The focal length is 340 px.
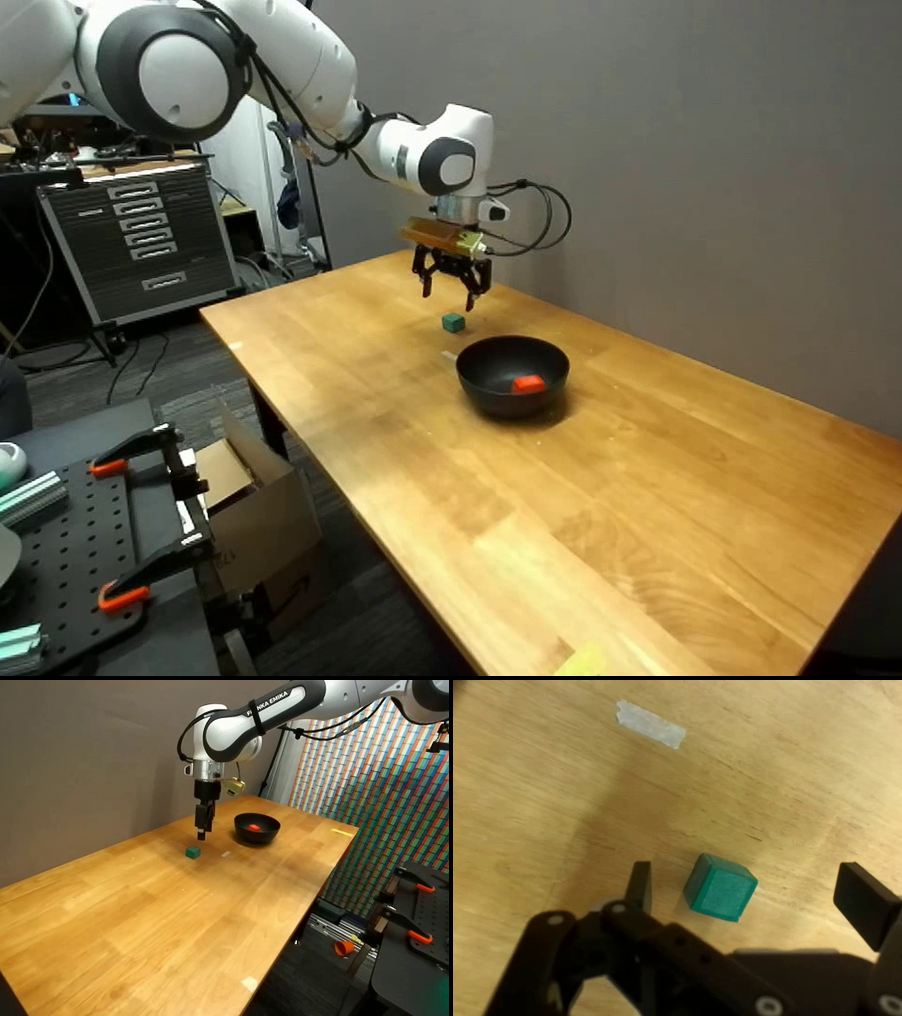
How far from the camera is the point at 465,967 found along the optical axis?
0.229 metres

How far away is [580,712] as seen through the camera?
0.192 metres

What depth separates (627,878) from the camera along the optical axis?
229mm

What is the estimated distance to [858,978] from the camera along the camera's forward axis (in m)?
0.087

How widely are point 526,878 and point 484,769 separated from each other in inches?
2.70

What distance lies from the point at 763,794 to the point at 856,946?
0.157 m

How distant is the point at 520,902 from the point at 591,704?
0.426ft

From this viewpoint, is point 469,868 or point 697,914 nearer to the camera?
point 469,868

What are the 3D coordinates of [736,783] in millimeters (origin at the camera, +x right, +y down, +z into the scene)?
(38, -41, 220)

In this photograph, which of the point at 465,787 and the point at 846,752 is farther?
the point at 846,752

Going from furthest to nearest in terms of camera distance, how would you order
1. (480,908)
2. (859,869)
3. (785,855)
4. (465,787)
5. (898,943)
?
1. (785,855)
2. (480,908)
3. (465,787)
4. (859,869)
5. (898,943)

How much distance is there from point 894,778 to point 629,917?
22.1 cm

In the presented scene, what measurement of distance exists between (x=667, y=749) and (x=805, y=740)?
0.293ft

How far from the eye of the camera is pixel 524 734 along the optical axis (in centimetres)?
19.1

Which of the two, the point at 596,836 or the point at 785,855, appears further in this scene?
the point at 785,855

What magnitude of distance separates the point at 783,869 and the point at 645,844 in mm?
101

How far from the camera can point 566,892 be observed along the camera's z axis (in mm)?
224

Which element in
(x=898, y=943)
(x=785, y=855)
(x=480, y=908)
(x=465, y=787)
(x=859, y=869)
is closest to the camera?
(x=898, y=943)

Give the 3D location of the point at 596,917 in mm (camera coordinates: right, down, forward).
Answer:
(-27, 24, 115)

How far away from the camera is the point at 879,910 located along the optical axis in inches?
5.00

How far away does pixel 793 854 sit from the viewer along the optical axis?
0.243 m

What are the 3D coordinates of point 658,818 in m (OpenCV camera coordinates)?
(-0.013, -0.019, 0.219)

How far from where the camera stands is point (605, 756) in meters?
0.202
